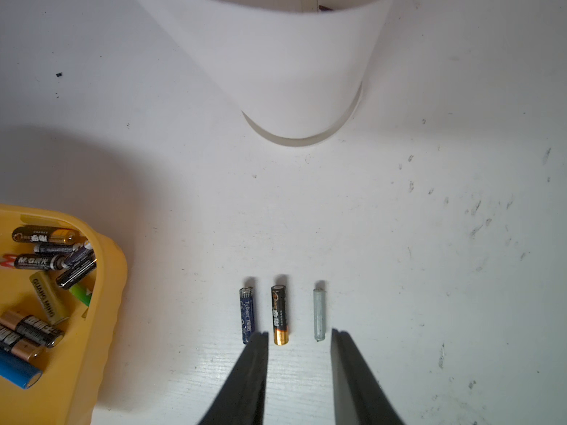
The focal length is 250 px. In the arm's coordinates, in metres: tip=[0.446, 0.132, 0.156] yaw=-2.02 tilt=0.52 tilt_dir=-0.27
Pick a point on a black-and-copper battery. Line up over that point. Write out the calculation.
Black-and-copper battery: at (280, 327)
Where the gripper would land: (312, 269)
Offset right in the image ~ -0.029 m
Offset up in the image ~ -0.048 m
Image right, in the arm's axes = (cos(yaw), sin(yaw)) = (cos(-2.02), sin(-2.02)) = (-0.434, -0.901)
Image up, in the arm's axes = (-sin(yaw), cos(yaw)) = (0.901, -0.434)
Move = offset right * image right + offset up * image up = -0.029 * (-0.434, -0.901) + (-0.048) * (0.901, -0.434) = (-0.031, 0.047) m
Target = tip + move = (0.446, 0.132) + (-0.031, 0.047) = (0.415, 0.179) m
Length of the move = sqrt((-0.031)**2 + 0.047**2) = 0.056 m
Lined up already (within 0.02 m)? 0.056 >= 0.02, so no
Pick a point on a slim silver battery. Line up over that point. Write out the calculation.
Slim silver battery: at (319, 293)
Where the gripper would land: (312, 269)
Offset right in the image ~ 0.007 m
Offset up in the image ~ -0.019 m
Image right, in the arm's axes = (cos(yaw), sin(yaw)) = (cos(-2.02), sin(-2.02)) = (-0.434, -0.901)
Image up, in the arm's axes = (-sin(yaw), cos(yaw)) = (0.901, -0.434)
Move = offset right * image right + offset up * image up = 0.007 * (-0.434, -0.901) + (-0.019) * (0.901, -0.434) = (-0.020, 0.002) m
Target = tip + move = (0.446, 0.132) + (-0.020, 0.002) = (0.426, 0.134) m
Length of the move = sqrt((-0.020)**2 + 0.002**2) = 0.02010 m
Lined up already (within 0.02 m)? 0.02010 >= 0.02, so no
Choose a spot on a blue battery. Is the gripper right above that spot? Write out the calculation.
Blue battery: at (246, 292)
Where the gripper would land: (312, 269)
Offset right in the image ~ -0.062 m
Offset up in the image ~ -0.020 m
Image right, in the arm's axes = (cos(yaw), sin(yaw)) = (cos(-2.02), sin(-2.02)) = (-0.434, -0.901)
Image up, in the arm's axes = (-sin(yaw), cos(yaw)) = (0.901, -0.434)
Move = offset right * image right + offset up * image up = -0.062 * (-0.434, -0.901) + (-0.020) * (0.901, -0.434) = (0.009, 0.065) m
Target = tip + move = (0.446, 0.132) + (0.009, 0.065) = (0.455, 0.197) m
Length of the move = sqrt(0.009**2 + 0.065**2) = 0.066 m
Lined up (within 0.02 m)? 0.066 >= 0.02, so no
